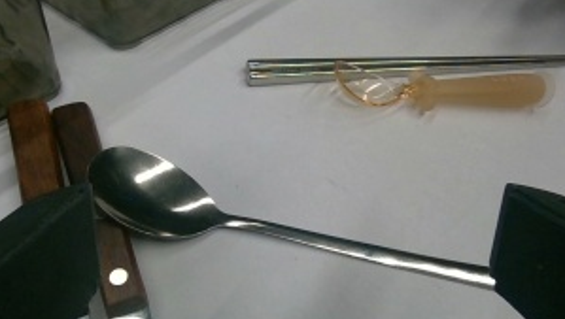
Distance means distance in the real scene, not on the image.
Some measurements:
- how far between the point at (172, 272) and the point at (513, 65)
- 0.247 m
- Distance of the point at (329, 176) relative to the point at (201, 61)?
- 0.098 m
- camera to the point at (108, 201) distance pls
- 0.142 m
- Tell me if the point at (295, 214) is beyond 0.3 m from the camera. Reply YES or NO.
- NO
